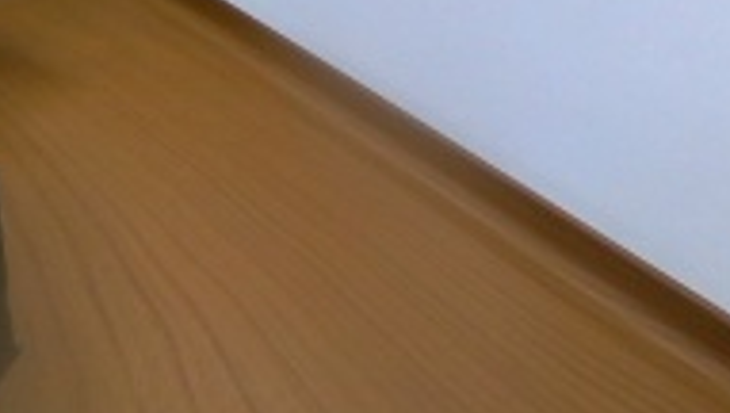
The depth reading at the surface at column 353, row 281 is 22.9 centimeters.
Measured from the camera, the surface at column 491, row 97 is 30.2 centimeters away.
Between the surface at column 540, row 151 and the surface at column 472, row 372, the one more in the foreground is the surface at column 472, row 372.
